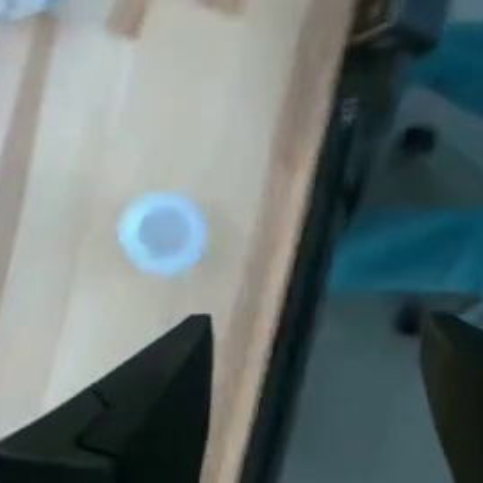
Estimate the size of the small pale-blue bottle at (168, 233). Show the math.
Physical size ≈ 4.1 cm
Endpoints: (118, 233), (207, 233)
Apparent size = 207 − 118 = 89 px
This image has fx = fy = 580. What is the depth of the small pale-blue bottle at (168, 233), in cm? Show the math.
Distance = focal length × physical size / apparent size = 580 × 4.1 / 89 = 26.7 cm
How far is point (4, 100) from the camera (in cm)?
25.3
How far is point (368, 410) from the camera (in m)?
1.117
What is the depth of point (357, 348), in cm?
110.3
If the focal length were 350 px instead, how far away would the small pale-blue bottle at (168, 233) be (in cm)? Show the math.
Distance = focal length × physical size / apparent size = 350 × 4.1 / 89 = 16.1 cm
